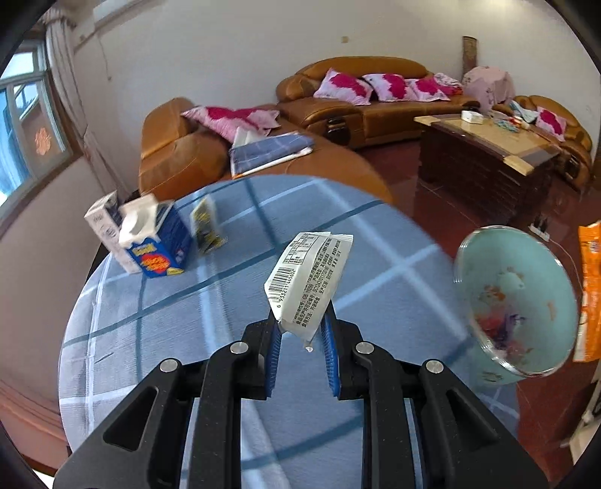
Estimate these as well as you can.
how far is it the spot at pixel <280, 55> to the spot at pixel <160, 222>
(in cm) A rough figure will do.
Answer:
approx. 251 cm
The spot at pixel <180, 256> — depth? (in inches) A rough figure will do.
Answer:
approx. 12 in
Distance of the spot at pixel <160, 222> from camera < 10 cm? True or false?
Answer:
false
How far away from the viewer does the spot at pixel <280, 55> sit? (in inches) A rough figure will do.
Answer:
approx. 71 in
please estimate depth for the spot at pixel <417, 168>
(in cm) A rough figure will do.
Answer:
approx. 153 cm
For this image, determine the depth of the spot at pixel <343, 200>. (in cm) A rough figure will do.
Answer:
approx. 32 cm
